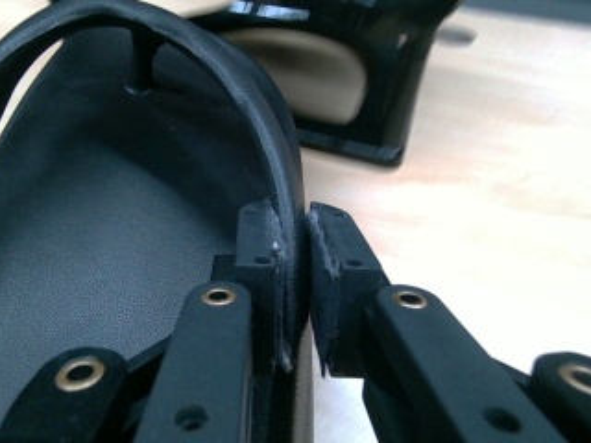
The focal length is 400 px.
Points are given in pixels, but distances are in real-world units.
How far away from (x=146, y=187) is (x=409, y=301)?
11.0 cm

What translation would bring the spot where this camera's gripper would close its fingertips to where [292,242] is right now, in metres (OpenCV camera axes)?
(0.001, -0.004, -0.017)

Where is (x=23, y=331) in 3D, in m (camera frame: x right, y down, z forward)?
(-0.084, 0.034, 0.116)

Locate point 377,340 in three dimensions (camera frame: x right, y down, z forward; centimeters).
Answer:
(1.4, 2.1, 7.2)

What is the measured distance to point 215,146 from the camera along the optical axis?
0.526ft

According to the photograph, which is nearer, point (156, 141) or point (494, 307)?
point (156, 141)

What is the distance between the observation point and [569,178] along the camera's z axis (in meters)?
0.28

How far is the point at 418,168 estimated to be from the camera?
11.03 inches

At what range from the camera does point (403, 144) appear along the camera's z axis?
0.915ft

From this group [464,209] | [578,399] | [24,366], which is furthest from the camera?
[464,209]

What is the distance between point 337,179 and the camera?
266 millimetres

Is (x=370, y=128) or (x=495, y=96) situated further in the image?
(x=495, y=96)

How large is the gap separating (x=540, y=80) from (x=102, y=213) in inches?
15.67

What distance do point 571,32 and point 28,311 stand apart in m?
0.57

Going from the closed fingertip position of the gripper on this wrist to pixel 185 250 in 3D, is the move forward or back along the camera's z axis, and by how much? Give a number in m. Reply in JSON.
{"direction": "forward", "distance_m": 0.021}

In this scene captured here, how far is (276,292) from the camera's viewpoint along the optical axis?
3.16 inches

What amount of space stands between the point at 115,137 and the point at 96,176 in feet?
0.06

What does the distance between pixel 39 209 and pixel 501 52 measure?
0.44m

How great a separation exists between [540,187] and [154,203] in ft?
0.82

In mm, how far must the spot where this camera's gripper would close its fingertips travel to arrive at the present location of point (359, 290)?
37

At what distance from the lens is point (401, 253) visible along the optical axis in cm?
22.7

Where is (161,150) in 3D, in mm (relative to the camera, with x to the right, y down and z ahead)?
(-54, -29, 157)

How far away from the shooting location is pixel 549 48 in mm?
435

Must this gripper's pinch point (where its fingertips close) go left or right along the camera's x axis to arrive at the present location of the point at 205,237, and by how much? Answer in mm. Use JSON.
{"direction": "left", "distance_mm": 29}

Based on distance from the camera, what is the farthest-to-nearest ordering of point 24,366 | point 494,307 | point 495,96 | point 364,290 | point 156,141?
point 495,96 > point 494,307 > point 156,141 > point 24,366 > point 364,290

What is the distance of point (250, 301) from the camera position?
2.81 inches

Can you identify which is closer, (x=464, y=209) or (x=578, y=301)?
(x=578, y=301)
